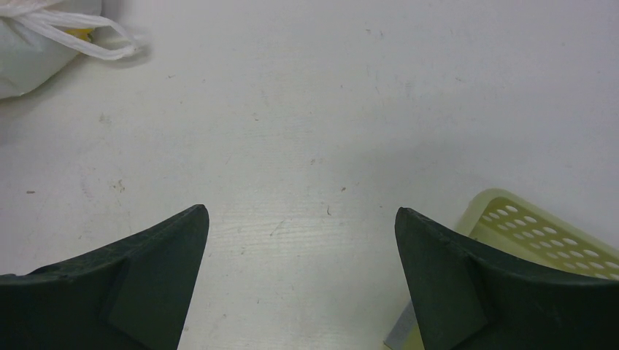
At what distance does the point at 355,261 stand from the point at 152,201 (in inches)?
9.51

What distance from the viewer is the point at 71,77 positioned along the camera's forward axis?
43.6 centimetres

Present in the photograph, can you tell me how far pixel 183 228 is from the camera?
119 millimetres

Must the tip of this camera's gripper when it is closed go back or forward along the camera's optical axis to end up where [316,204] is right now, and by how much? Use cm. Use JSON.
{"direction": "forward", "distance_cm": 19.2}

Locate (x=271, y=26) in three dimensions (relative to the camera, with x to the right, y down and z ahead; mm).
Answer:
(-46, -191, 407)

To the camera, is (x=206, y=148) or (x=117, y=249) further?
(x=206, y=148)

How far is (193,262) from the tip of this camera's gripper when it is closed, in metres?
0.051

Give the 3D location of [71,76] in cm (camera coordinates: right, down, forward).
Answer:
(-32.8, -13.7, 43.6)

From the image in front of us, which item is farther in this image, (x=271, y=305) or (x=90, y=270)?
(x=271, y=305)

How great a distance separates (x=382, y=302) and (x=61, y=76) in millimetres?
510

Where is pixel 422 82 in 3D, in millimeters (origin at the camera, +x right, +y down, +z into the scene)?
(131, -105, 358)

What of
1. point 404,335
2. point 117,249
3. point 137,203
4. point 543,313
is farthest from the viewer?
point 137,203

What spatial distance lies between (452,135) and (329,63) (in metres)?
0.165

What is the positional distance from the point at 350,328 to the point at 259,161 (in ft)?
0.653

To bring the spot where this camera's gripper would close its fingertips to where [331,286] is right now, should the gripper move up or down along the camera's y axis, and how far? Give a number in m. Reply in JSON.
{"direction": "down", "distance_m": 0.094}

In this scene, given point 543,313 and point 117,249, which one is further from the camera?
point 117,249

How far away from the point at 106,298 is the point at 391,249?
28.2 centimetres

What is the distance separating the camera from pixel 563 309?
0.053m

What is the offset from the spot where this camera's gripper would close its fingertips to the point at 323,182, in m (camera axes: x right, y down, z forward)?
(0.020, -0.009, 0.196)

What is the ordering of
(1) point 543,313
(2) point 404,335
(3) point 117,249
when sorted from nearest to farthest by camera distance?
(1) point 543,313 < (3) point 117,249 < (2) point 404,335

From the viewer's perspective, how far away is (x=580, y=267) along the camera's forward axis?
261mm

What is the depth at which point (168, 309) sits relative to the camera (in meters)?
0.106

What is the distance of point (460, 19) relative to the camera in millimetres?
371

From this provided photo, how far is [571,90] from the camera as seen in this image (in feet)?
1.088

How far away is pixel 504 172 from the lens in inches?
12.61

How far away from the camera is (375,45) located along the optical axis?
378 mm

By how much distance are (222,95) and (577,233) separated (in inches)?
14.59
